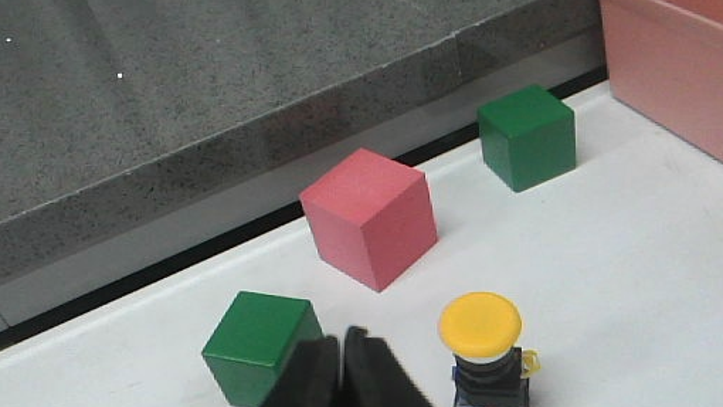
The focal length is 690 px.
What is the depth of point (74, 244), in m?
0.483
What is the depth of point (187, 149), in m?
0.472
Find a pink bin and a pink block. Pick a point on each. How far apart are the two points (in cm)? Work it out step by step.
Pink bin: pixel (716, 78), depth ≈ 42.9 cm
Pink block: pixel (367, 209), depth ≈ 43.5 cm
Gap in the image plane ≈ 22.8 cm
Depth gap = 43.5 - 42.9 = 0.6 cm
Distance = sqrt(gap in the image plane^2 + depth gap^2) = sqrt(22.8^2 + 0.6^2) = 22.8 cm
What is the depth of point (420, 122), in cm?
53.0
